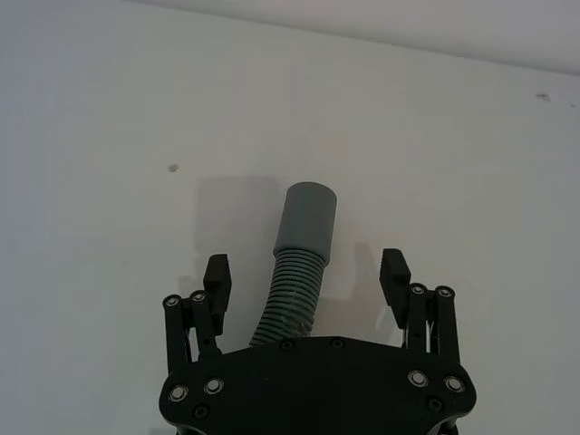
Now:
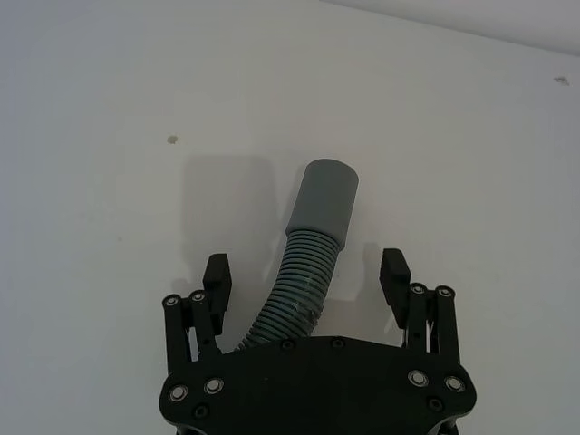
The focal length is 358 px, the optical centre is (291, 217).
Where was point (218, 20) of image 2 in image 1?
[215, 55]
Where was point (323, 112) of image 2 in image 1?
[313, 137]
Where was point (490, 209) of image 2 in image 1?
[474, 223]
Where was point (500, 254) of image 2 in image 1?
[485, 265]
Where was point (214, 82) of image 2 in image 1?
[211, 113]
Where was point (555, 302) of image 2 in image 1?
[538, 310]
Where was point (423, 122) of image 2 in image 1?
[409, 143]
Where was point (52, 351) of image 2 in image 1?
[64, 367]
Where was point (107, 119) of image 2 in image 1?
[113, 150]
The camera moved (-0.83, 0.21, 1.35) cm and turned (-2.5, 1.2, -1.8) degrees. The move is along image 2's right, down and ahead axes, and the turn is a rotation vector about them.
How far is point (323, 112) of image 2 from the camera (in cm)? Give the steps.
In image 1: (313, 137)
Lens distortion: small
Corrected for the turn = (313, 137) rotated by (2.5, -1.2, 1.8) degrees = (308, 121)
Disparity in x = 308 - 323 = -15 px
Pixels from centre = 308 - 291 = 17 px
Depth = (focal length * move right - pixels from centre * move ahead) / disparity = (358 * (-0.83) - 17 * 1.35) / (-15) = (-297.14 - 22.95) / (-15) = -320.09 / (-15) = 21.3 cm
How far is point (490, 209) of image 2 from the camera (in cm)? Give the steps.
In image 1: (474, 223)
Lens distortion: small
Corrected for the turn = (474, 223) rotated by (2.5, -1.2, 1.8) degrees = (465, 213)
Disparity in x = 465 - 490 = -25 px
Pixels from centre = 465 - 291 = 174 px
Depth = (focal length * move right - pixels from centre * move ahead) / disparity = (358 * (-0.83) - 174 * 1.35) / (-25) = (-297.14 - 234.9) / (-25) = -532.04 / (-25) = 21.3 cm
